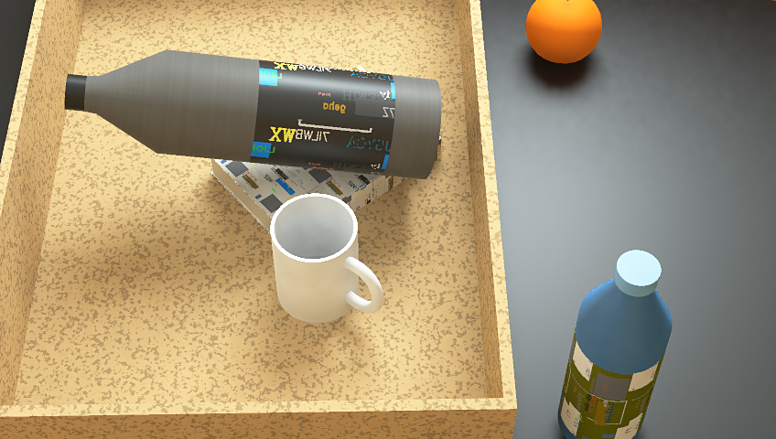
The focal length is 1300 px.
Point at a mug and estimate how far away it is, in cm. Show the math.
Pixel: (323, 278)
Endpoints: (310, 194), (335, 319)
Apparent span = √((335 − 310)² + (319 − 194)²) = 127 px
True span ≈ 10.8 cm
Depth = focal length × true span / apparent span = 1300 × 10.8 / 127 = 110.6 cm
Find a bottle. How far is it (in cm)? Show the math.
Pixel: (616, 353)
Endpoints: (573, 337), (663, 357)
Apparent span = √((663 − 573)² + (357 − 337)²) = 92 px
True span ≈ 6.5 cm
Depth = focal length × true span / apparent span = 1300 × 6.5 / 92 = 91.8 cm
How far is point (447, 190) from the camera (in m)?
1.187
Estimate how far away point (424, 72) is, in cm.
128.0
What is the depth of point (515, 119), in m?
1.246
